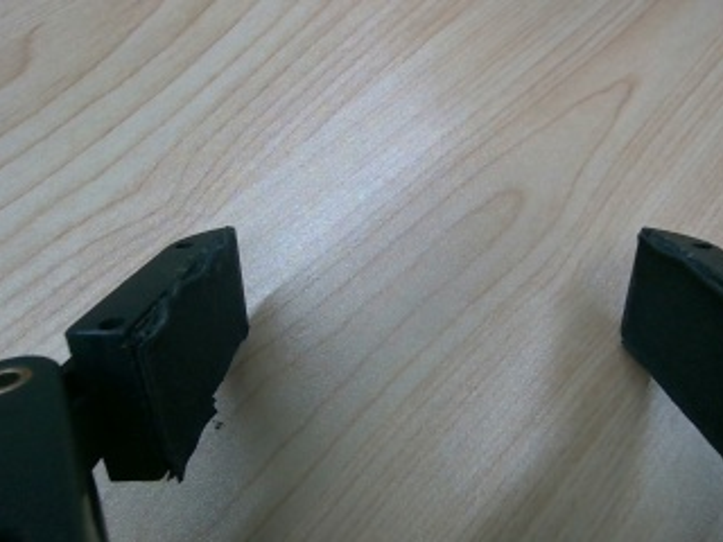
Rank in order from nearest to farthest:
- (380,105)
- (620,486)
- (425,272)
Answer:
(620,486), (425,272), (380,105)

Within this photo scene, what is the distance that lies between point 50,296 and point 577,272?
11.4cm

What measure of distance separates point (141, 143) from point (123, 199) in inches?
0.65

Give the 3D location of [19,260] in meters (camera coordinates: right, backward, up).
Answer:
(-0.075, -0.115, 0.002)

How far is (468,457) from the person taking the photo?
9.1 centimetres

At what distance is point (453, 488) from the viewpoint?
0.291ft

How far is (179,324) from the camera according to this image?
0.069m

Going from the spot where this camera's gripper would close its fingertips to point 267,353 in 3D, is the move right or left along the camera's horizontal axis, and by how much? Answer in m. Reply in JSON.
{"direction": "left", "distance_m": 0.033}

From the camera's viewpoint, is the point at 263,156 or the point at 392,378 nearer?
the point at 392,378

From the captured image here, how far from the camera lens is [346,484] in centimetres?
9.0

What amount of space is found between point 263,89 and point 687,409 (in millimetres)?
119

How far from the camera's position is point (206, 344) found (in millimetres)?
78

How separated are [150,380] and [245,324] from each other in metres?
0.040

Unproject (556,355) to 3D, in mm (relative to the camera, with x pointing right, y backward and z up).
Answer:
(40, -97, -17)

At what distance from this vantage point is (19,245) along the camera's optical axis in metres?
0.116

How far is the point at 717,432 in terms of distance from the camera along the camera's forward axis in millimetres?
64

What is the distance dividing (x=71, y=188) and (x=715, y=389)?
0.136 meters

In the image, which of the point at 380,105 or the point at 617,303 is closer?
the point at 617,303

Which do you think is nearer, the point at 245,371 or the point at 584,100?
the point at 245,371

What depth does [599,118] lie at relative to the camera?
121mm

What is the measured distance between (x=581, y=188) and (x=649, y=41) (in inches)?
2.23

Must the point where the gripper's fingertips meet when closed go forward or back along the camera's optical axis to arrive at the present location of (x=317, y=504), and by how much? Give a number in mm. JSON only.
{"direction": "back", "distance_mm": 18}

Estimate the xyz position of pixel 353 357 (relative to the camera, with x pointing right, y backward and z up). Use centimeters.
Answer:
(-0.1, -10.0, -1.8)

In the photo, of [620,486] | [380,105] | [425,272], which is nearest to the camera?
[620,486]

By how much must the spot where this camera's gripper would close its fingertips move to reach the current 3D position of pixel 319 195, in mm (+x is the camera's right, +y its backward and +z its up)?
(-23, -10, 13)

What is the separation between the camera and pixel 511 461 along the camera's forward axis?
3.53 inches

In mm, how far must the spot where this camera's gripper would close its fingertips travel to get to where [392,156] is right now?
28
